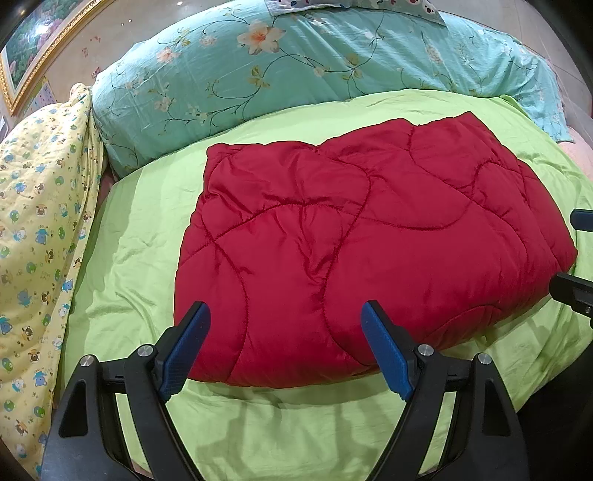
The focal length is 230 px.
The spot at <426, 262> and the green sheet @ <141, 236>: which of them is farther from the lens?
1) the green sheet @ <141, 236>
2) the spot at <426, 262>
1)
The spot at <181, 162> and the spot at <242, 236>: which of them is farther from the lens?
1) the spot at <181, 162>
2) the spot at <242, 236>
1)
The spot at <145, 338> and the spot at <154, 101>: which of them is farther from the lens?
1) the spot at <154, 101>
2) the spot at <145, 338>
1)
